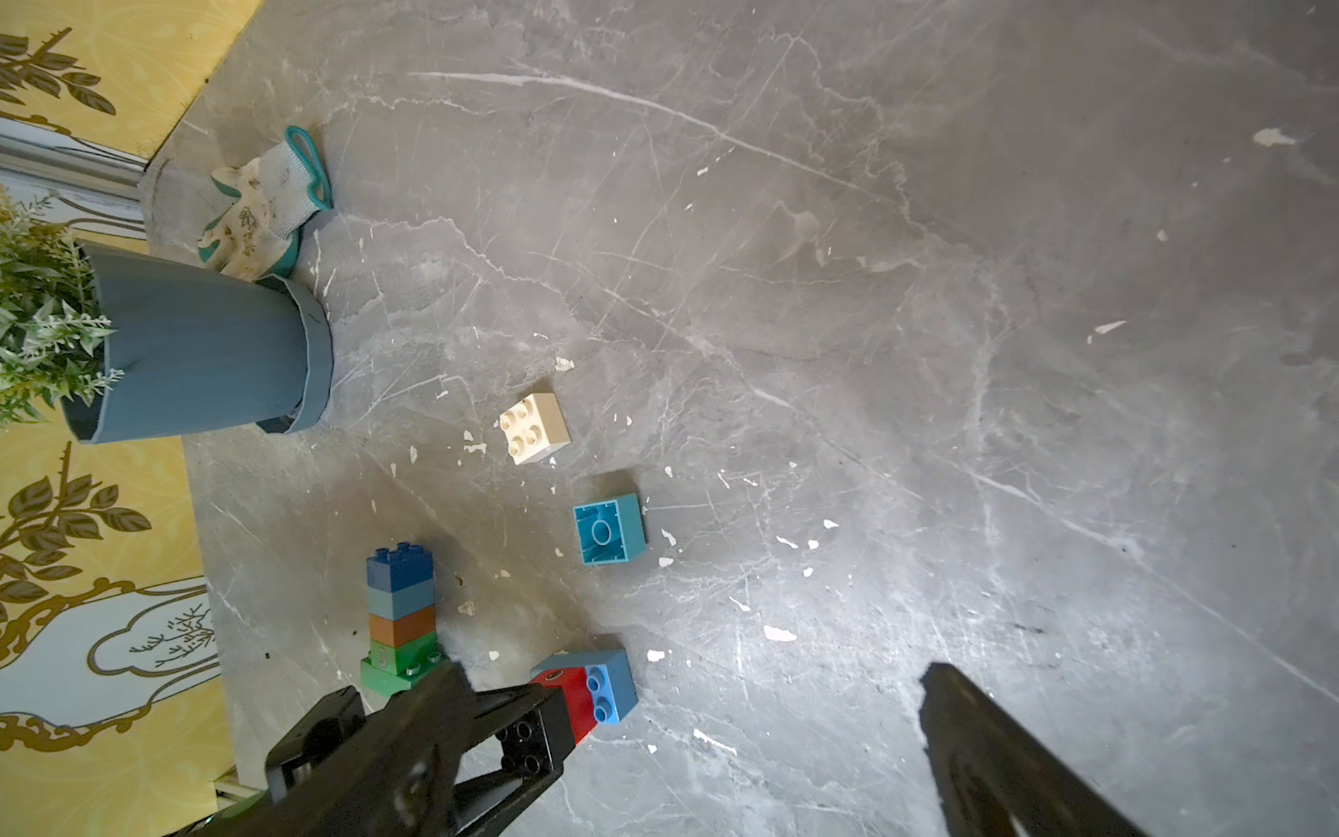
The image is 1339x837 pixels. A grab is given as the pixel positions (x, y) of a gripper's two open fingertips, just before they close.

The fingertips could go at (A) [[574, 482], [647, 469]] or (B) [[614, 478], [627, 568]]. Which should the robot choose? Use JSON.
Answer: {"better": "B", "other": "slips"}

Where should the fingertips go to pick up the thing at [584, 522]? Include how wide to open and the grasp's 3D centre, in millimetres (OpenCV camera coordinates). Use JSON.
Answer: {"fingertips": [[619, 593], [621, 453]], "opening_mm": 78, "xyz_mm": [-38, 57, 278]}

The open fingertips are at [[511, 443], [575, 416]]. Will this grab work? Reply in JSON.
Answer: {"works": true}

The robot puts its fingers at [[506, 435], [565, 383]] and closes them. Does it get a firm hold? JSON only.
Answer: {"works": true}

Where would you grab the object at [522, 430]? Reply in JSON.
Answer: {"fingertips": [[501, 441], [568, 372]]}

